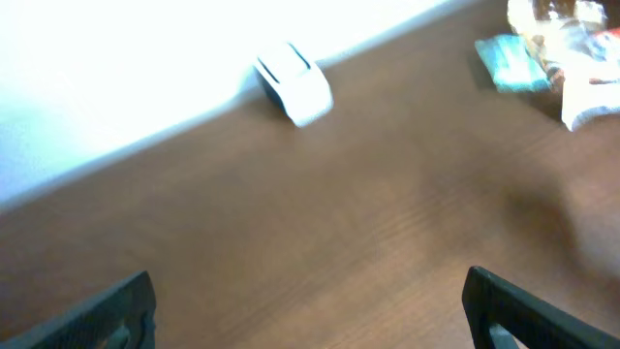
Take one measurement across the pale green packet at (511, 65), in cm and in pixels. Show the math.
Actual span ≈ 7.0 cm
Edge pixels: (492, 76), (529, 56)
Span in the image = √((529 - 492)² + (76 - 56)²) = 42 px
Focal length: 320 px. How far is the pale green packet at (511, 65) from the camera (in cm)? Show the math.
Depth = focal length · actual span / span in the image = 320 · 7.0 / 42 = 53.3 cm
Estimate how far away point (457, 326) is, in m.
0.332
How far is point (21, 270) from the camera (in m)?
0.452
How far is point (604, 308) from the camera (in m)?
0.323
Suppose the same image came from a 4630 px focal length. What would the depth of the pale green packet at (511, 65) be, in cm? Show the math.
Depth = focal length · actual span / span in the image = 4630 · 7.0 / 42 = 771.7 cm
